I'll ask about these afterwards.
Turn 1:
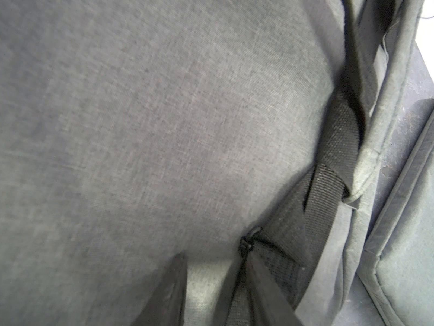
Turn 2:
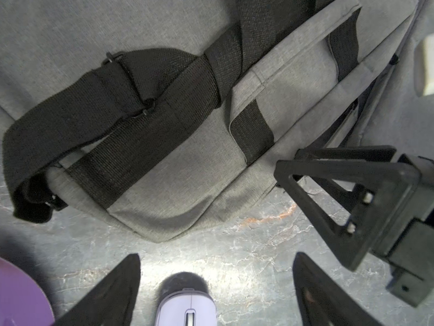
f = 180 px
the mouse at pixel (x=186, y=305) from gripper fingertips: 10.9 centimetres
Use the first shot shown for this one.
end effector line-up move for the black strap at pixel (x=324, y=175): 7.4 centimetres to the right, 2.7 centimetres up
